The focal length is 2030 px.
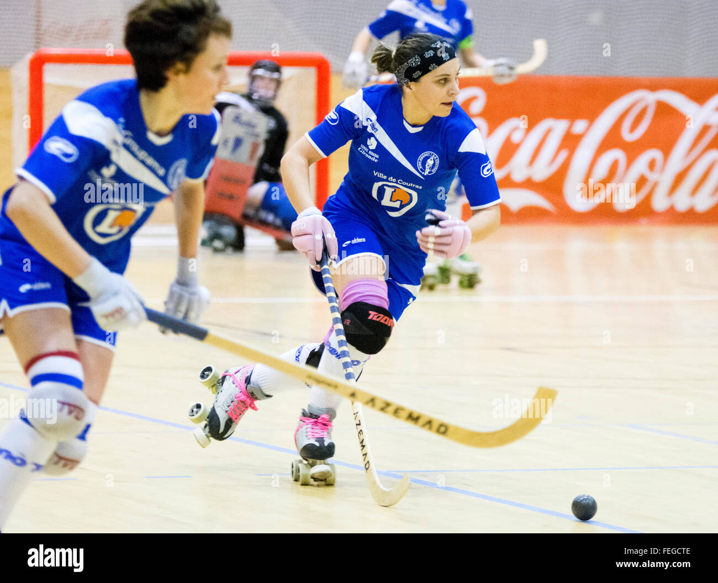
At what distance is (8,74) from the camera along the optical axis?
2045 cm

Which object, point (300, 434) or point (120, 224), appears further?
point (300, 434)

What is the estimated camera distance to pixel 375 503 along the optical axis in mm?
5957

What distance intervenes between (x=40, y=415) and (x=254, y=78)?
14.6m

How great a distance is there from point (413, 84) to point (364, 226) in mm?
519

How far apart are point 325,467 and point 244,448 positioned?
902 millimetres

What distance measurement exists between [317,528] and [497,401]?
335cm

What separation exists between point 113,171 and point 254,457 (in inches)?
94.8

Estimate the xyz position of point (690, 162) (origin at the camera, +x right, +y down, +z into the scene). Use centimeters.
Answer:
(400, -156, 2445)

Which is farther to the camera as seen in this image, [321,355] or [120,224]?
[321,355]

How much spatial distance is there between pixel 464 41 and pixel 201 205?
9.65 m

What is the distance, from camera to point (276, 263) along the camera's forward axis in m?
18.8

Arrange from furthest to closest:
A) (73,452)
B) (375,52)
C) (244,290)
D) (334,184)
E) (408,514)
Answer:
(334,184)
(244,290)
(375,52)
(408,514)
(73,452)

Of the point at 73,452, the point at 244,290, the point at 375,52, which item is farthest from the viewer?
the point at 244,290

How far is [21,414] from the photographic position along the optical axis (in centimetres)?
453

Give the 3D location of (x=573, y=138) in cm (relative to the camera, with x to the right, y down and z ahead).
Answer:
(253, -181, 2397)

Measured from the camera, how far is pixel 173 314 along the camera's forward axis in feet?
17.5

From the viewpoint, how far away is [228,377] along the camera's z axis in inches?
274

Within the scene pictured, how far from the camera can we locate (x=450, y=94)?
21.6 feet

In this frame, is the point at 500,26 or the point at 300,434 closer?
the point at 300,434

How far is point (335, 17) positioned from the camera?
81.5 ft

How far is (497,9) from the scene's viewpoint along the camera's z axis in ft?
85.8

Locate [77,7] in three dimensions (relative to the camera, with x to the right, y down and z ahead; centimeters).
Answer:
(-298, -300, 2139)
